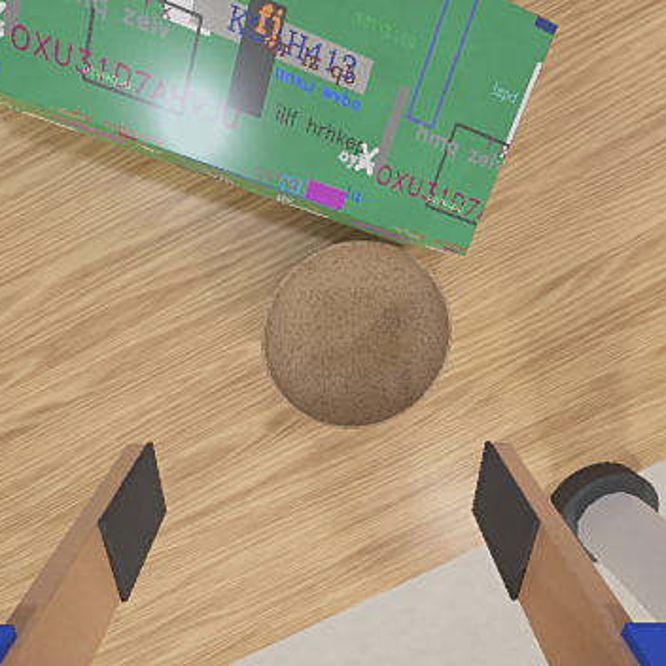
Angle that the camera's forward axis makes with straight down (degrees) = 16
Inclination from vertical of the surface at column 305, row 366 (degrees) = 56
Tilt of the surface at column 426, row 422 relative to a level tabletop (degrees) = 0
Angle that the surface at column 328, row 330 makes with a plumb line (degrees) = 90
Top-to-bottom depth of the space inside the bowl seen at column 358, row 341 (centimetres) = 3.4
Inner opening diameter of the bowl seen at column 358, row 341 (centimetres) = 11.4
